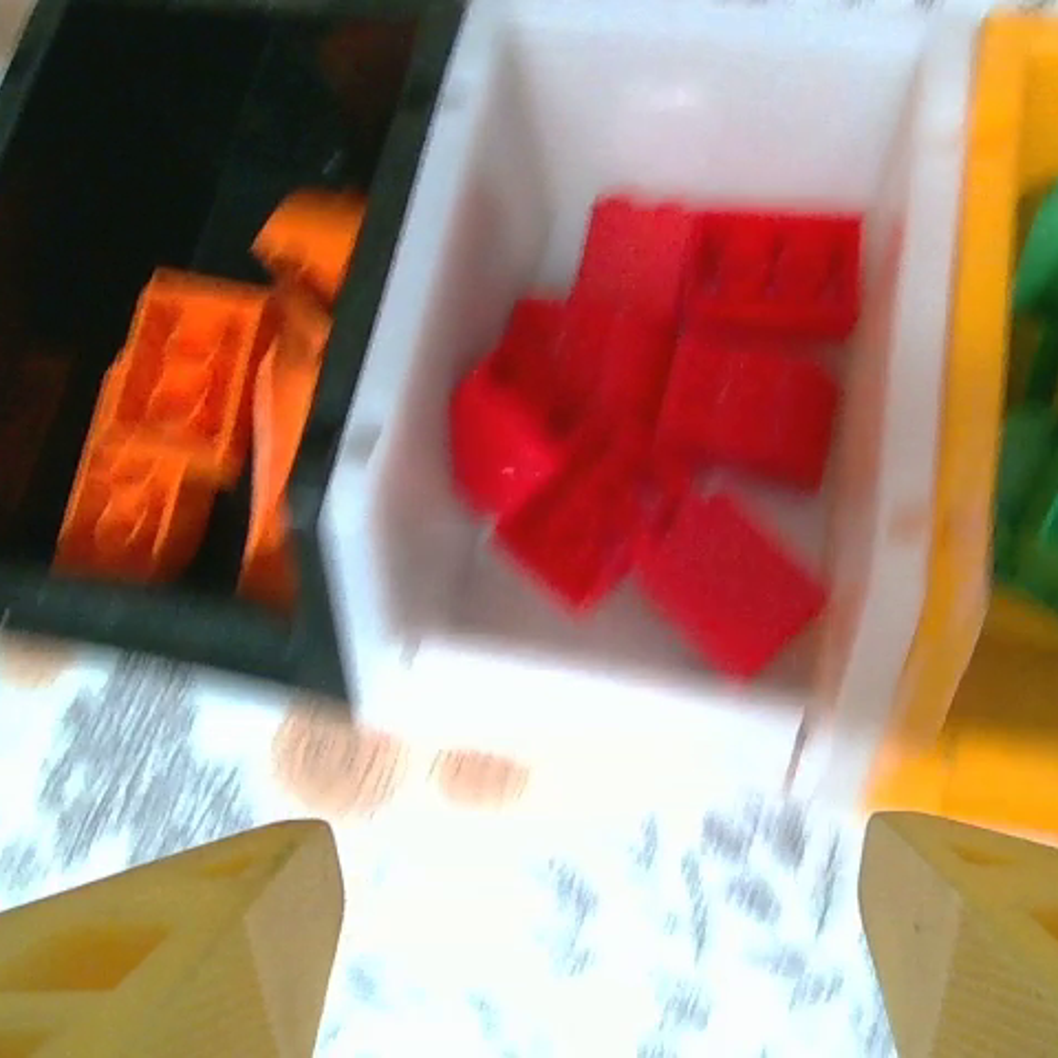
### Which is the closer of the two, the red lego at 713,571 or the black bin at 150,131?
red lego

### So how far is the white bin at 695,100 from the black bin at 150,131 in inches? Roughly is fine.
6

